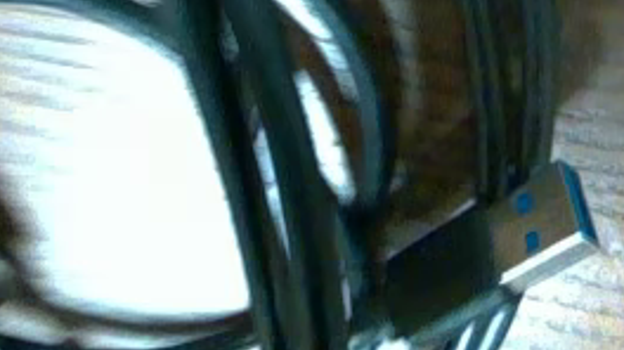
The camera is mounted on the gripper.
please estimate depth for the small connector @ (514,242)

Depth: 9.5 centimeters.

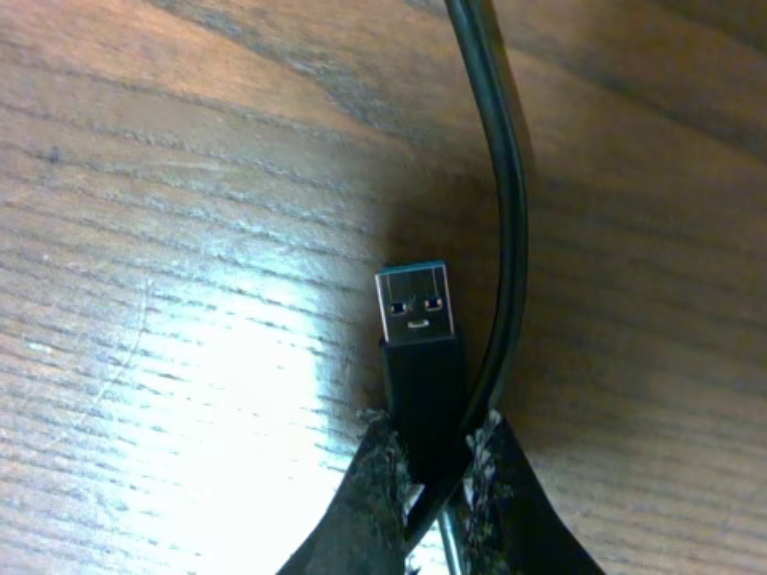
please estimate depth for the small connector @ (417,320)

Depth: 8.9 centimeters.

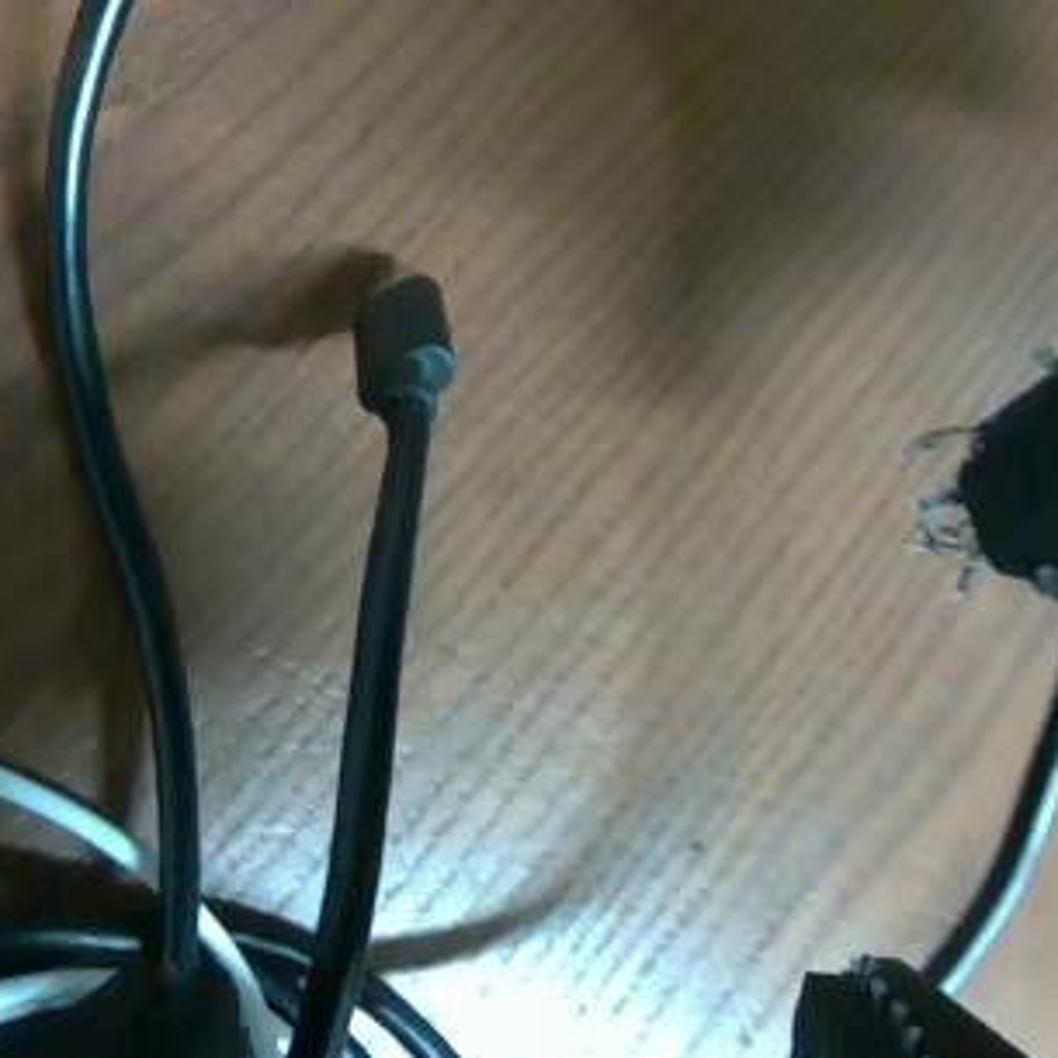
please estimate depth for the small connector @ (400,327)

Depth: 13.6 centimeters.

